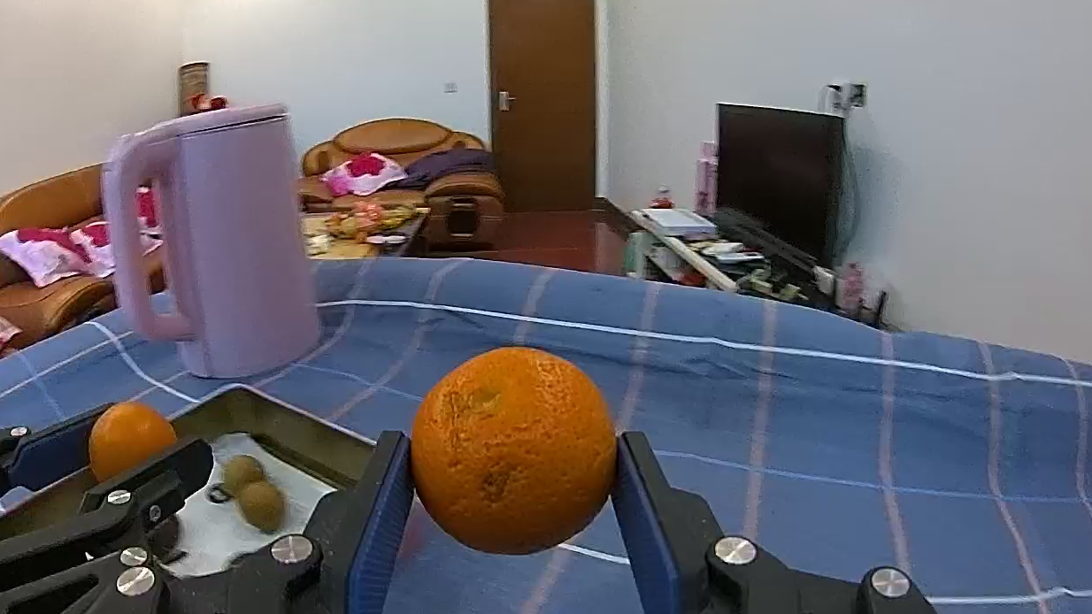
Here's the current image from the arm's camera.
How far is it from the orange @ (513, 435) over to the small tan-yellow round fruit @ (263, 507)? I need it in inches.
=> 8.0 inches
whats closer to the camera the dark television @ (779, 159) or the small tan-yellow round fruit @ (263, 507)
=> the small tan-yellow round fruit
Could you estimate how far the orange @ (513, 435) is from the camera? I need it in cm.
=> 10.2 centimeters
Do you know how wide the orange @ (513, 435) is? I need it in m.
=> 0.042 meters
